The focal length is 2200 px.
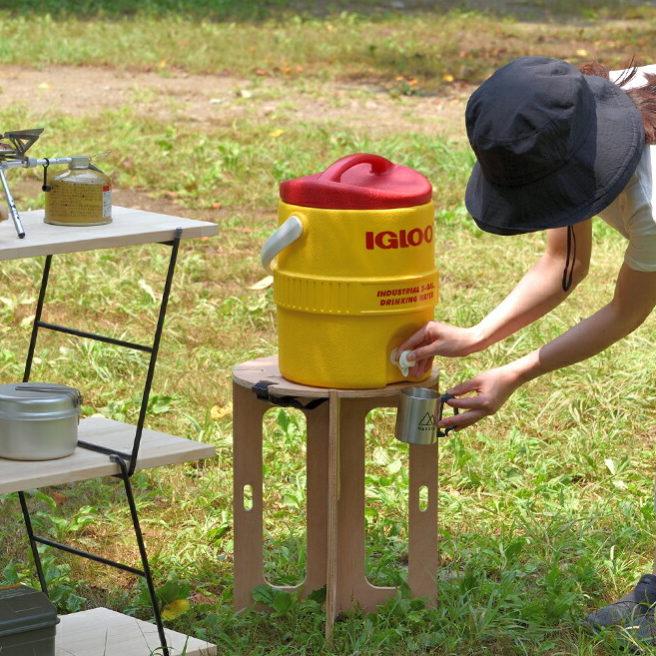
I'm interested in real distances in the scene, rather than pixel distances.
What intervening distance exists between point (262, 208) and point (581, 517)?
5.99m

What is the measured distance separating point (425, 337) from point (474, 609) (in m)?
0.77

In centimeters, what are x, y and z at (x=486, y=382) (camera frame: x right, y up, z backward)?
(37, -13, -513)

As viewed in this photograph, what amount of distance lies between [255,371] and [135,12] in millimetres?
19961

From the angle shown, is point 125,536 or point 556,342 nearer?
point 556,342

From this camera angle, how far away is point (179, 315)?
30.6 feet

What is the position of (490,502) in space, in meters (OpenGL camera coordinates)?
(0.50, -0.53, -6.69)

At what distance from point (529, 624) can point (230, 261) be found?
545 cm

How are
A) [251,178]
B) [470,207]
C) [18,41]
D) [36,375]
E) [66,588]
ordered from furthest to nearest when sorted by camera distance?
1. [18,41]
2. [251,178]
3. [36,375]
4. [66,588]
5. [470,207]

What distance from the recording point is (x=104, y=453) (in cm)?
505

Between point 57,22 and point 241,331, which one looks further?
point 57,22

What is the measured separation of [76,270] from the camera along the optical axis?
1010 cm

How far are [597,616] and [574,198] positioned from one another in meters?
1.52

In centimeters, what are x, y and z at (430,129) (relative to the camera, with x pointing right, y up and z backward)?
(75, 144, -1592)

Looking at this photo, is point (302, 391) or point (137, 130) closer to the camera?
point (302, 391)

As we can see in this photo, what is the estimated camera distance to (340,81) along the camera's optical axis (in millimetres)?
19099

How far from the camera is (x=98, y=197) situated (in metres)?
4.92

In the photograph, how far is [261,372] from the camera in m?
5.36

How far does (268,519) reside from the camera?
6.59 m

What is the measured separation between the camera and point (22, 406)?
15.8ft

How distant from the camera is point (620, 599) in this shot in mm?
5622

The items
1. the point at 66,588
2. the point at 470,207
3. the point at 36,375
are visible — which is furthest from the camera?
the point at 36,375

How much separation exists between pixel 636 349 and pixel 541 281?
137 inches
